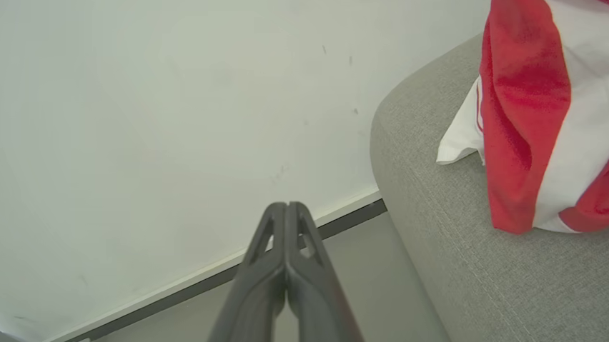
Input: Does the spot at (x=45, y=305) or the spot at (x=576, y=99) sit farther from the camera?
A. the spot at (x=45, y=305)
B. the spot at (x=576, y=99)
Output: A
Input: Does the spot at (x=565, y=142) or the spot at (x=379, y=335) sit farther from the camera?
A. the spot at (x=379, y=335)
B. the spot at (x=565, y=142)
Output: A
Input: Does the spot at (x=578, y=184) or the spot at (x=471, y=11) sit farther from the camera?
A. the spot at (x=578, y=184)
B. the spot at (x=471, y=11)
Output: B
Input: Is the spot at (x=149, y=111) in excess of 40 cm from the lens?
A. No
B. Yes
Output: B
